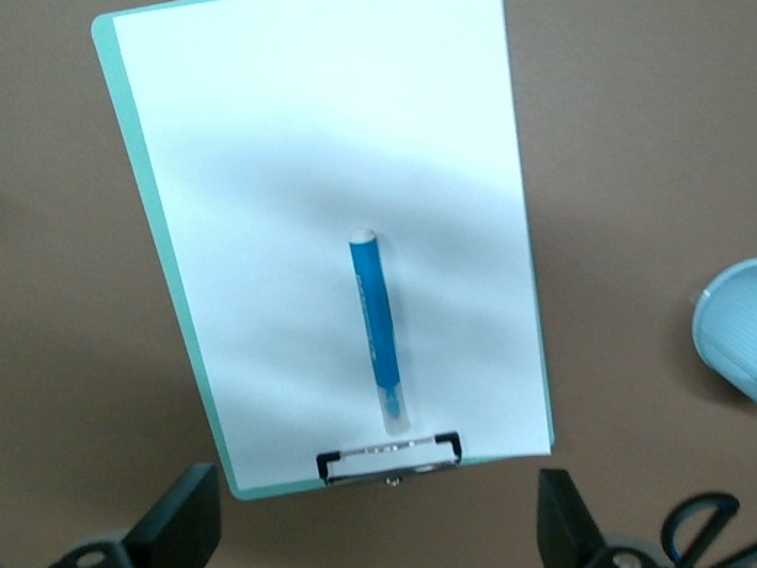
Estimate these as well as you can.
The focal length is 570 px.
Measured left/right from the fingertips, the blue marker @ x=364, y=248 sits 2.0 centimetres left.
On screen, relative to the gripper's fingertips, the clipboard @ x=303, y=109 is higher.
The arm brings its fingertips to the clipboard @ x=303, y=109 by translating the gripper 5.4 centimetres left, 13.7 centimetres up and 17.2 centimetres forward.
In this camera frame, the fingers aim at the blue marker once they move up.
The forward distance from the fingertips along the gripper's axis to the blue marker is 17.1 centimetres.
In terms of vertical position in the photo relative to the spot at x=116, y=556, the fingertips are further up.
